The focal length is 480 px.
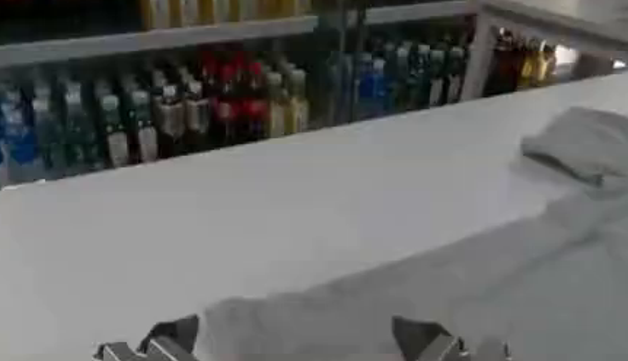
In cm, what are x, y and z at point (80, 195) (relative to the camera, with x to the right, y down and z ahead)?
(-19.6, 1.3, 38.7)

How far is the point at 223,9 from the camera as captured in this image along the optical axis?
3.814 feet

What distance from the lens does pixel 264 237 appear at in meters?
0.355

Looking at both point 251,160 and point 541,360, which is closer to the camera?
point 541,360

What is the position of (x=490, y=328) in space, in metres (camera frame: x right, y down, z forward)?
(0.104, 0.089, 0.293)

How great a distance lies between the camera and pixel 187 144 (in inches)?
49.03

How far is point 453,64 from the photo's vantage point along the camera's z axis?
5.192 ft

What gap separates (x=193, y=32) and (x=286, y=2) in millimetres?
260

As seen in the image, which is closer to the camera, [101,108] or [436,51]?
[101,108]

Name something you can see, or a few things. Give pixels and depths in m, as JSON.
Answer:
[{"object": "grey cloth", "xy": [500, 277], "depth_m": 0.333}]

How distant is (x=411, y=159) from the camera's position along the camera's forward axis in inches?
18.66

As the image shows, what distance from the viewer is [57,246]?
0.331 m

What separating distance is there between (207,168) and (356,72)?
92.8 cm

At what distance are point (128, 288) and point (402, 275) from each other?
182 mm

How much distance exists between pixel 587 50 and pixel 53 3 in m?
1.151

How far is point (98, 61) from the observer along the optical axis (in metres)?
1.249

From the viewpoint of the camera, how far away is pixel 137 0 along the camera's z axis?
3.543ft

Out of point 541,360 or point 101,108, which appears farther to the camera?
point 101,108
